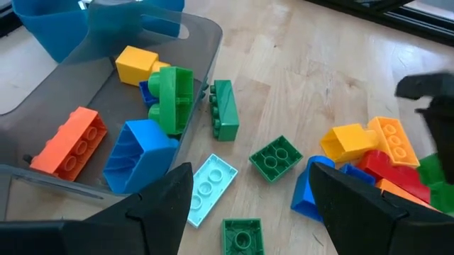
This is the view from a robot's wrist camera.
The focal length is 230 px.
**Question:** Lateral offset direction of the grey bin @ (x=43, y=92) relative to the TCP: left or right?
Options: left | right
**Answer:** left

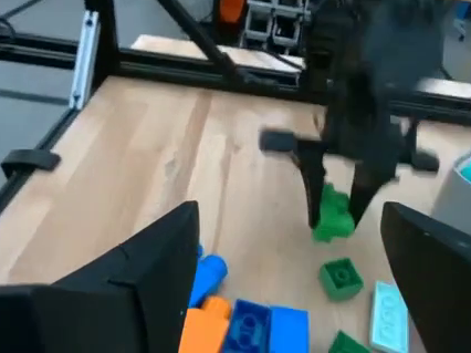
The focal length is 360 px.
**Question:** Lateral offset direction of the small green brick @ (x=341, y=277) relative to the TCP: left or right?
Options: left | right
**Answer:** right

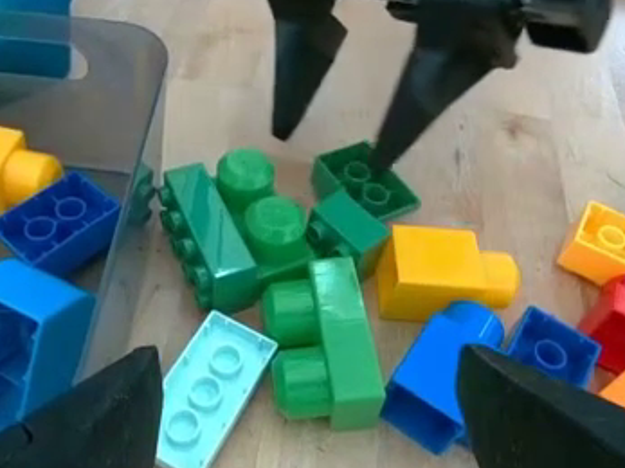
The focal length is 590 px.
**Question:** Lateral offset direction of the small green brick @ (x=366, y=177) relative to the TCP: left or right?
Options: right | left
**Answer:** right

